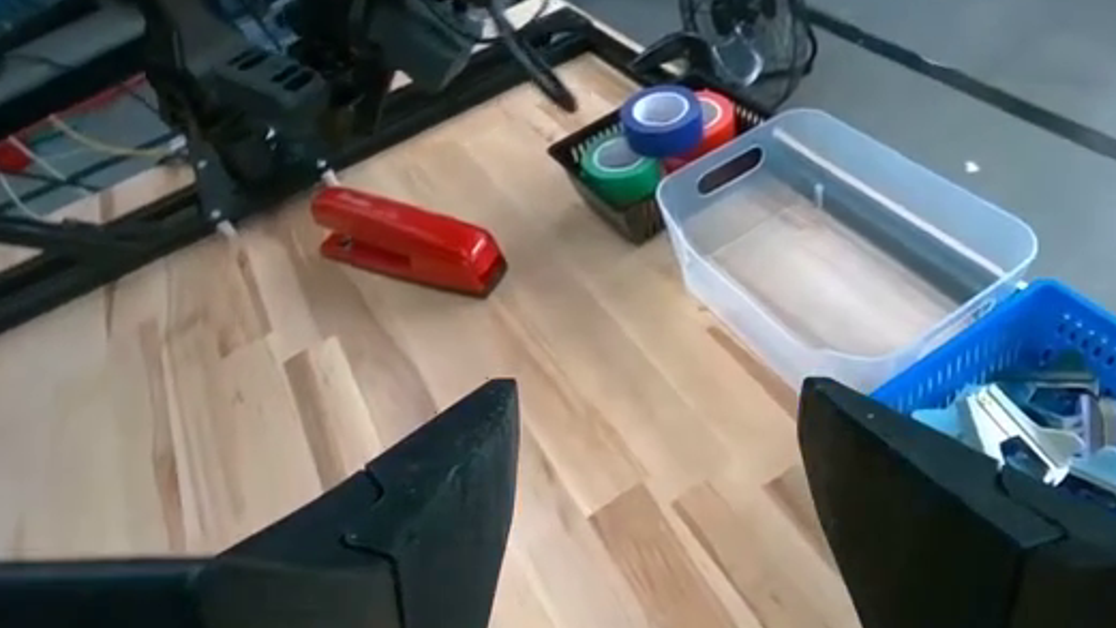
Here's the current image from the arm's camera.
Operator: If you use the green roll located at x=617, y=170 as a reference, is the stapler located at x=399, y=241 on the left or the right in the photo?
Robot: left
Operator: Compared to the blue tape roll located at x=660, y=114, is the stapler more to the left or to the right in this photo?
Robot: left
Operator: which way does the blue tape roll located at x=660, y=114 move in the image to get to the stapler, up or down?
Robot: down
